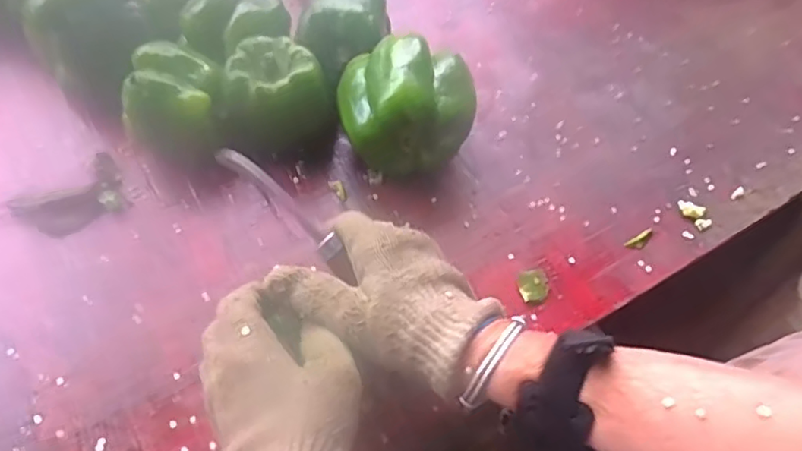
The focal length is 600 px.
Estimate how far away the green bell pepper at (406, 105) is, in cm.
46.1
